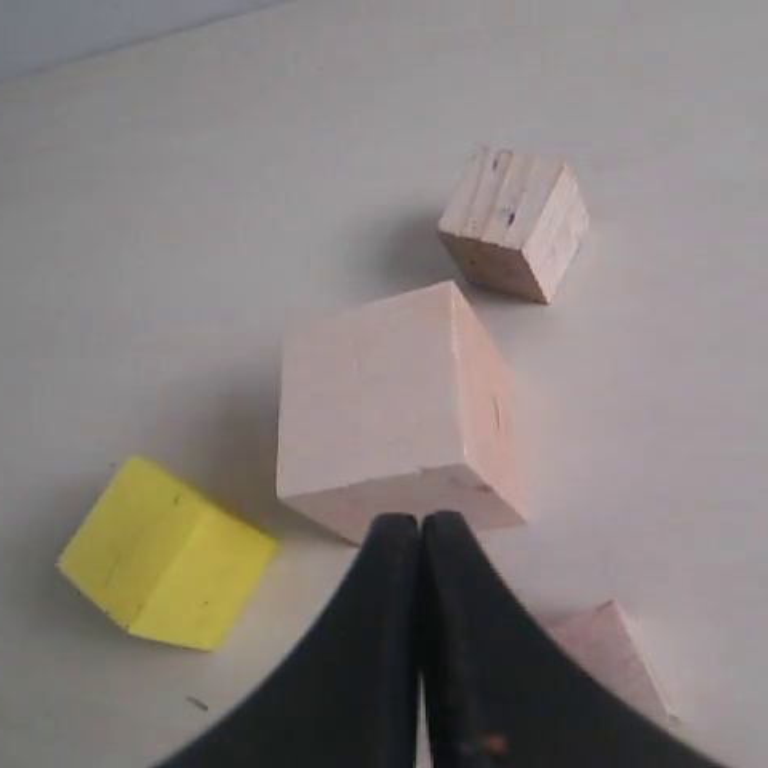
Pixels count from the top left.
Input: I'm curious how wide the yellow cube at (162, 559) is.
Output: 8.4 cm
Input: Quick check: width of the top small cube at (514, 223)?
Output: 6.7 cm
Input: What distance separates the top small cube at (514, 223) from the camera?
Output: 36.1 cm
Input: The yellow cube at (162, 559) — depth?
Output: 34.7 cm
